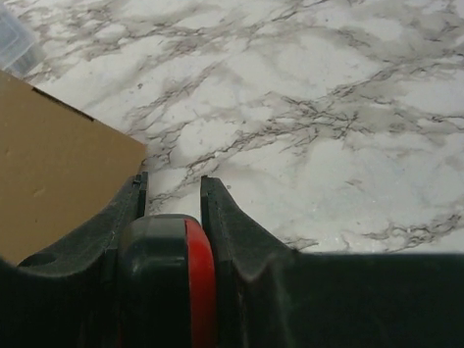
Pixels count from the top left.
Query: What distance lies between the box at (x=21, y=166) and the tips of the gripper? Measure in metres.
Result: 0.202
